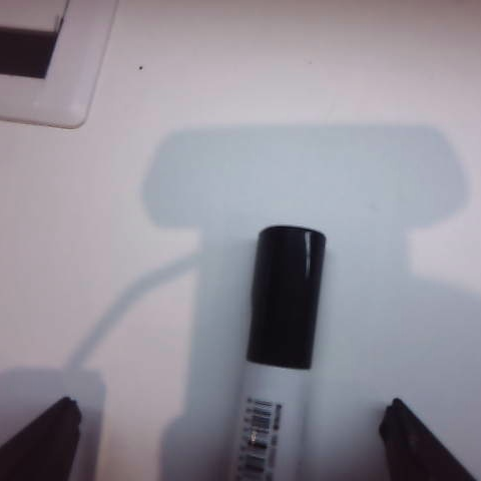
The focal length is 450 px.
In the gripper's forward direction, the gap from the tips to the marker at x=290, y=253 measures 0.9 inches.
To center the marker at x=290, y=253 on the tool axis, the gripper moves 0.4 inches to the right and 1.0 inches up.
